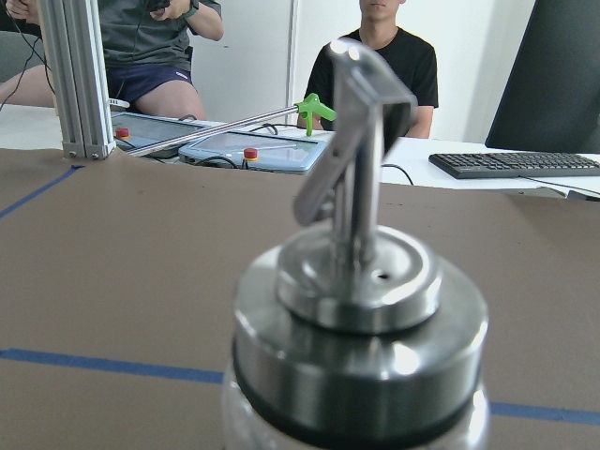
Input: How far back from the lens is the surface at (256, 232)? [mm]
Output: 477 mm
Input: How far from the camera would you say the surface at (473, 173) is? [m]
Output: 1.000 m
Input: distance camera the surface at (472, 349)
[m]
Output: 0.159 m
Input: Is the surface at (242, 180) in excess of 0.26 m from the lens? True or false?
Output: true
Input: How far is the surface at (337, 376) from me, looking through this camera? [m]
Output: 0.144 m
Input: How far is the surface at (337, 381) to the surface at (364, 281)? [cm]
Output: 3.7 cm
